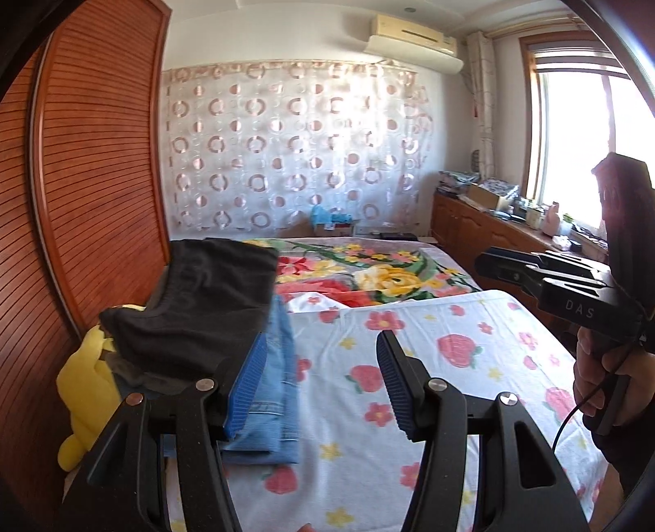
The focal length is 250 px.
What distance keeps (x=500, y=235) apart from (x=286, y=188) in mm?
1544

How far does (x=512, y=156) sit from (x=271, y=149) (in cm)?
185.8

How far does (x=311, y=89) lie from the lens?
57.85 inches

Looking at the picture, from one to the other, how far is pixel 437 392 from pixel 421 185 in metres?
2.147

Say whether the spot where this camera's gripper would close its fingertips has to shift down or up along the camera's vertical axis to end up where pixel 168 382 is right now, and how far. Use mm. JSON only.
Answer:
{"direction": "down", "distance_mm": 41}

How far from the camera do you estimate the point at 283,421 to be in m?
0.206

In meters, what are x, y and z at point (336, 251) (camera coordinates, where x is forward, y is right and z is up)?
(1.264, 0.077, 0.127)

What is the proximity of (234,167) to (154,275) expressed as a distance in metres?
1.126

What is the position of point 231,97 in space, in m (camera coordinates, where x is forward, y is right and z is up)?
(1.409, -0.641, 1.285)

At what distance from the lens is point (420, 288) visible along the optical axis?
0.980 meters

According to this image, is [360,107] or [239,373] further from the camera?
[360,107]

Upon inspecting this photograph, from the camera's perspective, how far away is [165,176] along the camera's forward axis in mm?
1603

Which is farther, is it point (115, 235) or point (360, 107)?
point (360, 107)

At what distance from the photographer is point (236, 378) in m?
0.078

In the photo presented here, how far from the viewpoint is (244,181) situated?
1737 millimetres

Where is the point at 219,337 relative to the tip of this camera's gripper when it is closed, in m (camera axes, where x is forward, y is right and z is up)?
(0.040, -0.074, -0.010)

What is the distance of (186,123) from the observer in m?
1.434

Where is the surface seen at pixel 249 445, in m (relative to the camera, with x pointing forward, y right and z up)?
(0.163, -0.057, -0.134)

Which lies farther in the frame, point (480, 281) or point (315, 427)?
point (480, 281)

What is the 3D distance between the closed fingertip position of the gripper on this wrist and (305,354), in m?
0.194

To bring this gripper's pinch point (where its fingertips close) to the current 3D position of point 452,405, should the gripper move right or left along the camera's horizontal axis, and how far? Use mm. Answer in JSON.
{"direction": "right", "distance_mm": 39}

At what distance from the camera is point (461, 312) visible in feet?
1.276

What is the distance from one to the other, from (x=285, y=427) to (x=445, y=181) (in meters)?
2.151

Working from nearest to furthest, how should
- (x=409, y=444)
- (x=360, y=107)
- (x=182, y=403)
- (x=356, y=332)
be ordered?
(x=182, y=403) < (x=409, y=444) < (x=356, y=332) < (x=360, y=107)

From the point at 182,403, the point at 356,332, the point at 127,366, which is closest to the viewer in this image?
the point at 182,403

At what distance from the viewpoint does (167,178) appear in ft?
5.282

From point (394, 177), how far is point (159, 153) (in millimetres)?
1653
